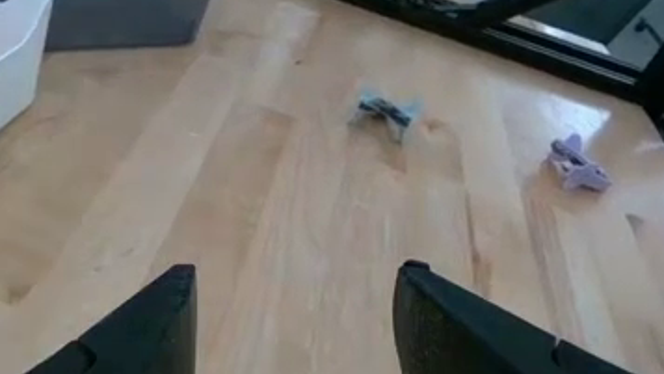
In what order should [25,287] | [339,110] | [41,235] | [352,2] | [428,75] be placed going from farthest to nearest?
1. [352,2]
2. [428,75]
3. [339,110]
4. [41,235]
5. [25,287]

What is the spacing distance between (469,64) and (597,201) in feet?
0.694

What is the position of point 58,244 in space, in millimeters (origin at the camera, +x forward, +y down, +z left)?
(294, 30, 142)

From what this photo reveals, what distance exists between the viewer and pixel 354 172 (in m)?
0.440

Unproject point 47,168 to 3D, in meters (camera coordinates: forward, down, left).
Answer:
(0.332, -0.011, 0.167)

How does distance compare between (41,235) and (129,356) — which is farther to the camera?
(41,235)

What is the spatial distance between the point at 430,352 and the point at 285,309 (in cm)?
23.3

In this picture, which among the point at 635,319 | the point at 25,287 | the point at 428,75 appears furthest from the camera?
the point at 428,75

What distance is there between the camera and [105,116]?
38.8 centimetres

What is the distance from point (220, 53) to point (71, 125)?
174 millimetres

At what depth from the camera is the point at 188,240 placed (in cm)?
33.0

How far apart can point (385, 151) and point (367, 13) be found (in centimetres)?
26.7

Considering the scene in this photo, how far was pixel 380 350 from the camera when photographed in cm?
32.2

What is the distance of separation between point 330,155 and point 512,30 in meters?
0.391

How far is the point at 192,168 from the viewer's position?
379mm

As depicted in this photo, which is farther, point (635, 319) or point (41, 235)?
point (635, 319)

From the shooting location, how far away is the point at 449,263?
15.63 inches

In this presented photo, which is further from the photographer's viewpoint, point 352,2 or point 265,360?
point 352,2

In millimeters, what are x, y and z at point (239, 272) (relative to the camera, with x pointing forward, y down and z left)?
(326, 47, 52)

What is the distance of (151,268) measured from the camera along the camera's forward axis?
0.306m

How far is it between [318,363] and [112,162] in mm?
173

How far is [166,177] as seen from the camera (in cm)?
36.4

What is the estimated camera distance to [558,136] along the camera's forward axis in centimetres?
59.9
